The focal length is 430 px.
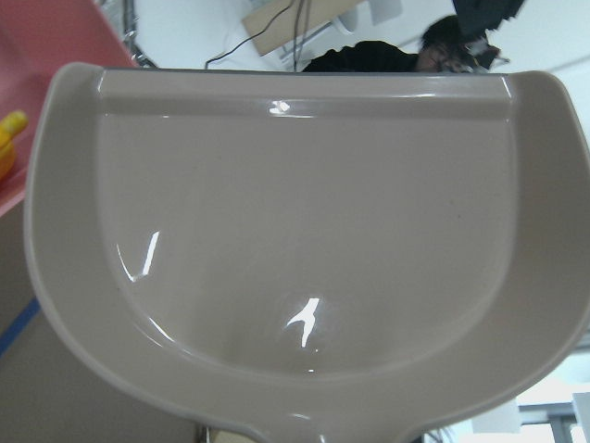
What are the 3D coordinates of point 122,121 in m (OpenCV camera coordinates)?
(-0.089, -0.052, 0.223)

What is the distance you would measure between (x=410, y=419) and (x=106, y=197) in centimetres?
17.5

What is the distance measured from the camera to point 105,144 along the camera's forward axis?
221mm

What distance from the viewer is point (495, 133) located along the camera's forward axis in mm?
225

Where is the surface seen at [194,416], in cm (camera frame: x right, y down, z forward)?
(-4.1, 8.0, 17.7)

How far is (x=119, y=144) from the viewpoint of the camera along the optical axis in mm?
221

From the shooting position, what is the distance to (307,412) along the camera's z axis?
0.187m

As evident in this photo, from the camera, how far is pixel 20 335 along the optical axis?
0.360 meters

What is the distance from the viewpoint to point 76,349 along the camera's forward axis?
175 millimetres

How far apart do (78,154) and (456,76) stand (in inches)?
7.58

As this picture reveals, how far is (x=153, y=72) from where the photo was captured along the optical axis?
0.222 metres

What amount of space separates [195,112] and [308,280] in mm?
104

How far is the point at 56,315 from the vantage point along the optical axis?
17.7cm

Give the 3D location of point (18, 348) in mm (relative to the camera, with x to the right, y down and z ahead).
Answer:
(-228, 105, 354)

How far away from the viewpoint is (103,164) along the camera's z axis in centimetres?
21.8
